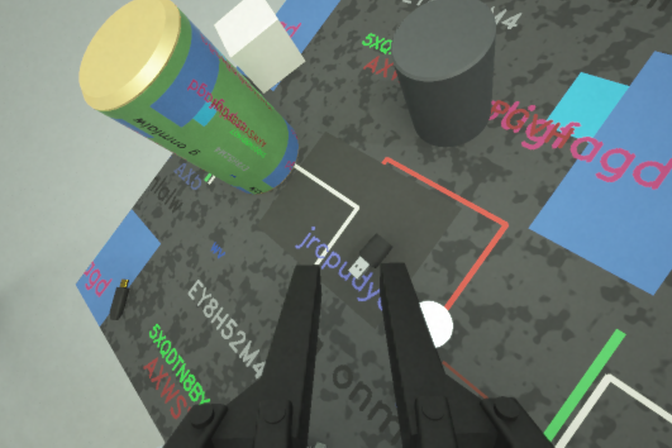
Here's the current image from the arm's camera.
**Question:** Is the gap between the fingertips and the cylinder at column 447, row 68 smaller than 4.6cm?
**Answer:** No.

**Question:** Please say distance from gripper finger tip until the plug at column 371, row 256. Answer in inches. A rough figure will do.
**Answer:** Approximately 3in.

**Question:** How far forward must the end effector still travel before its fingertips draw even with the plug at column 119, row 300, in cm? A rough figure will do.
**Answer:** Still 12cm.

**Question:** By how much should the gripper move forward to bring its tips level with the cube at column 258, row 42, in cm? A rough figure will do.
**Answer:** That'd be 18cm.

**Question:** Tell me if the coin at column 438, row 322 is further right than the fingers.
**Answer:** Yes.

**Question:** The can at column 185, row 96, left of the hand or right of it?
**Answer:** Hmm, left.

